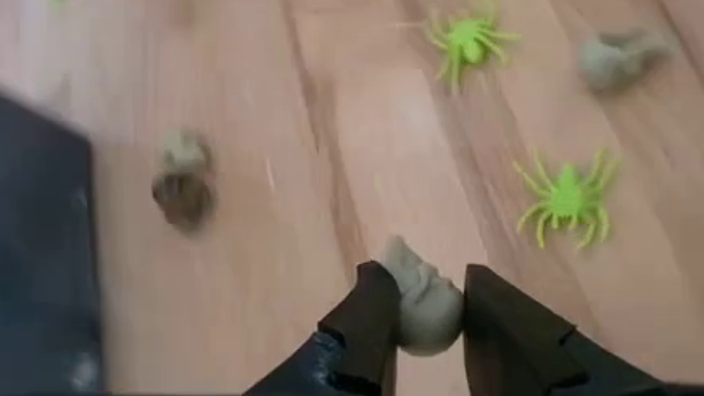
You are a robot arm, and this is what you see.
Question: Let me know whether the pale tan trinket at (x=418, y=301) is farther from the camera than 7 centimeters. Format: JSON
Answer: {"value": true}

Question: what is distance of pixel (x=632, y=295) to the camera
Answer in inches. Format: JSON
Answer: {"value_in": 5.2}

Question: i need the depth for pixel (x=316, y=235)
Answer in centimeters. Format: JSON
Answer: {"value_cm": 18.7}

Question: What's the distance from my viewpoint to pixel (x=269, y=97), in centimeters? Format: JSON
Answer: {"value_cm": 21.7}

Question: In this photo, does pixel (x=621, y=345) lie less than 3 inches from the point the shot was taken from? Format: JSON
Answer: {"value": false}

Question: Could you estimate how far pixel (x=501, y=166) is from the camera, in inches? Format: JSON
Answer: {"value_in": 6.3}

